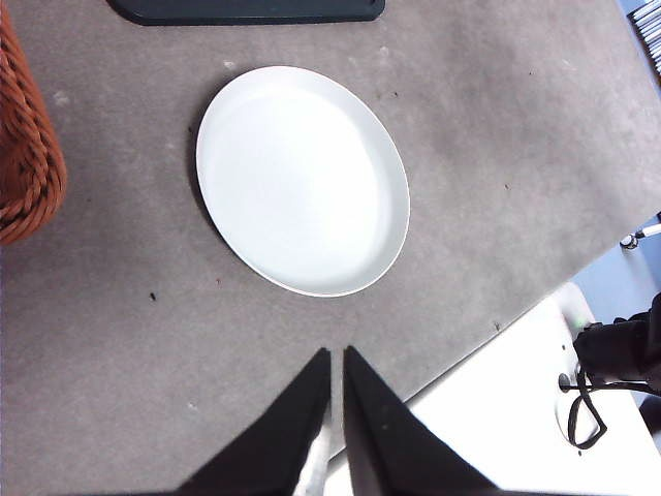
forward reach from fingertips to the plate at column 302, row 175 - 26.5cm
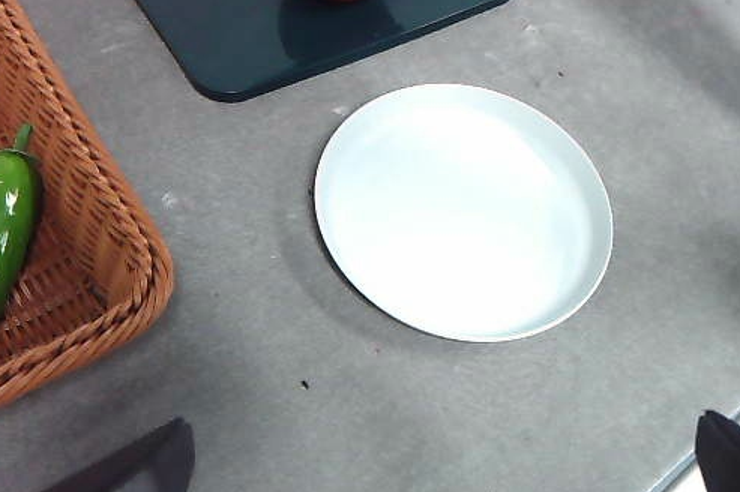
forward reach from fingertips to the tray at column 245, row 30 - 38.6cm
